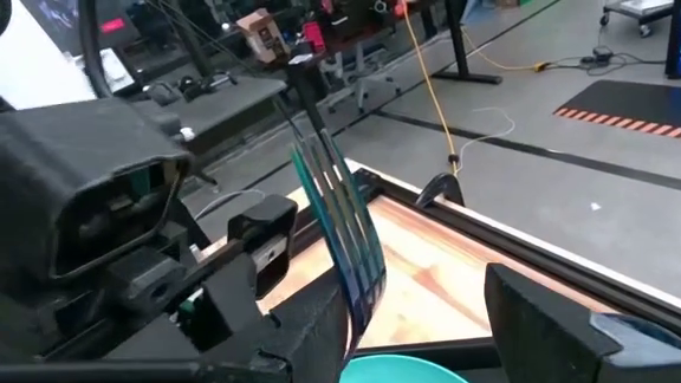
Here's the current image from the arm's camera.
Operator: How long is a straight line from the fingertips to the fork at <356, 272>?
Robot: 0.020 m
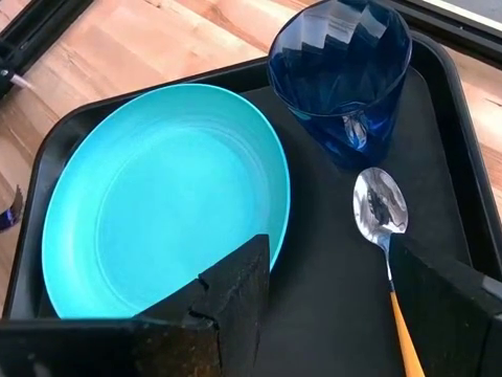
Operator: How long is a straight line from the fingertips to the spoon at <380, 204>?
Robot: 0.179 m
